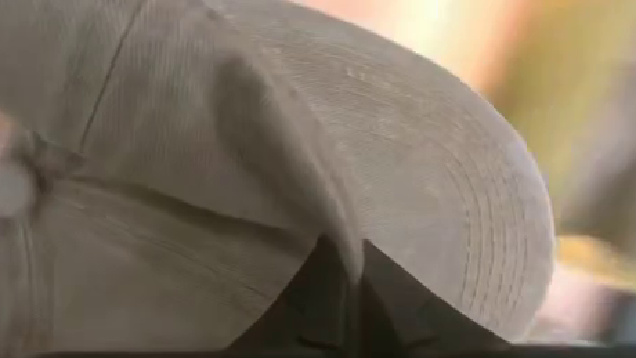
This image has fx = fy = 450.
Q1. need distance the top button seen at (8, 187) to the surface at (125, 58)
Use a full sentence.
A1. The top button seen at (8, 187) and the surface at (125, 58) sit about 0.063 metres from each other.

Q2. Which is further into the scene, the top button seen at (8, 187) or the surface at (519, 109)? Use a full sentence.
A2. In this photo, of the top button seen at (8, 187) and the surface at (519, 109), the more distant one is the surface at (519, 109).

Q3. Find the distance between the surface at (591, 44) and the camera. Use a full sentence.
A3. The estimated depth of the surface at (591, 44) from the camera is 0.283 metres.

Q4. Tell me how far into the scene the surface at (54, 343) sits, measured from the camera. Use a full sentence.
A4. The surface at (54, 343) has a depth from the camera of 0.143 metres.

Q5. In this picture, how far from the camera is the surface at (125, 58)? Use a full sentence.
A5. The estimated depth of the surface at (125, 58) from the camera is 0.135 metres.

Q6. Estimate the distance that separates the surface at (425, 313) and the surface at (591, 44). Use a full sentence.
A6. The Euclidean distance from the surface at (425, 313) to the surface at (591, 44) measures 0.284 metres.

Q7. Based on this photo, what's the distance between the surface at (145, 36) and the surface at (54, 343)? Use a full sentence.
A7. The surface at (54, 343) lies at a distance from the surface at (145, 36) of about 0.104 metres.

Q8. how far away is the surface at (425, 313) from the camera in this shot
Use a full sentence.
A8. Looking through the camera, the surface at (425, 313) is about 0.068 metres away.

